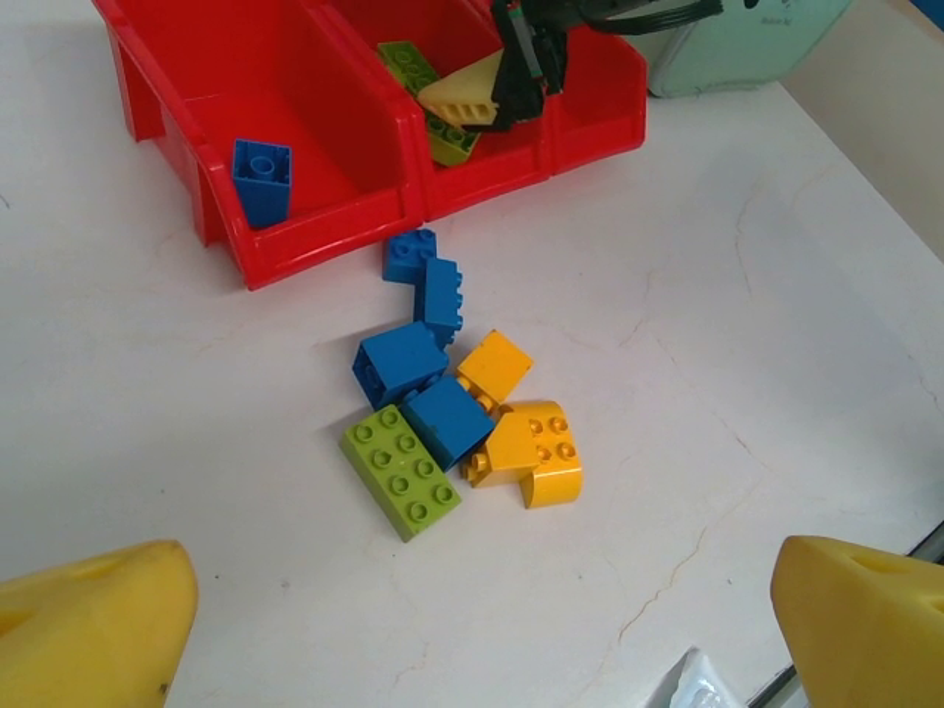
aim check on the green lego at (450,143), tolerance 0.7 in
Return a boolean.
false
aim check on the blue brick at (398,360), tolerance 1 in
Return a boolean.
false
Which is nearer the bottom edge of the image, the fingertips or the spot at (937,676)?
the spot at (937,676)
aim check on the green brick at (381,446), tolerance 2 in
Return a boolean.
false
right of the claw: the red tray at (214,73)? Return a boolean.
false
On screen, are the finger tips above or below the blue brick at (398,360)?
below
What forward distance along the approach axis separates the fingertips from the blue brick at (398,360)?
approx. 207 mm
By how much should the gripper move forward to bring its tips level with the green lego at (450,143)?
approx. 373 mm
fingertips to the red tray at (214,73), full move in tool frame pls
left 176 mm, then up 75 mm, then forward 356 mm
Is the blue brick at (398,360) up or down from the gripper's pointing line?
down
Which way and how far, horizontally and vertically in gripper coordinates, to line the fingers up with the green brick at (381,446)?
left 49 mm, then down 98 mm
